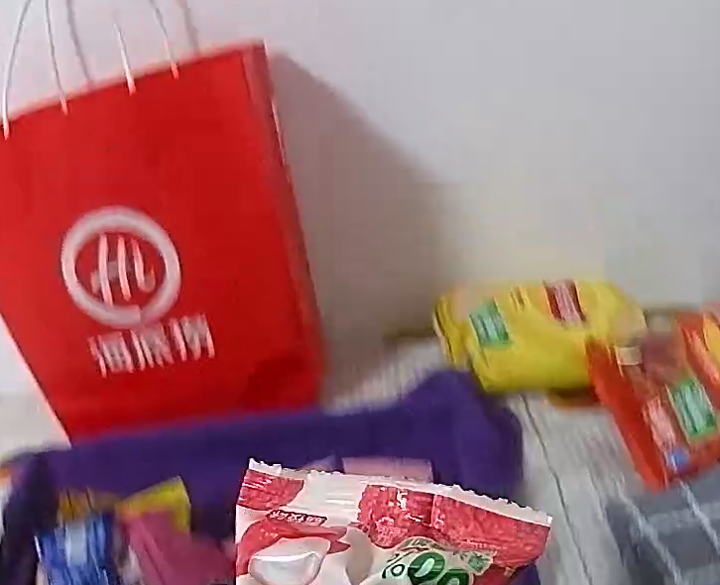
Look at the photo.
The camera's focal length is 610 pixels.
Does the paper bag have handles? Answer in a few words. Yes, thin white ones.
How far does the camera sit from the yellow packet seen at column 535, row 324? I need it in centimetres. Around 45.4 cm
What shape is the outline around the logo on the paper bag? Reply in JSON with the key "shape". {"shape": "circle"}
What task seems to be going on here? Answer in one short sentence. Snack packets seem to be being picked up and moved into or out of a purple container.
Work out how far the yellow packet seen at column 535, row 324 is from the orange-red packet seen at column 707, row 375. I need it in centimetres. Around 13.8 cm
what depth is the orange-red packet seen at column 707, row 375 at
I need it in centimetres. Around 36.6 cm
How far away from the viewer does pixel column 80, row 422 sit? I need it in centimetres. Around 45.6 cm
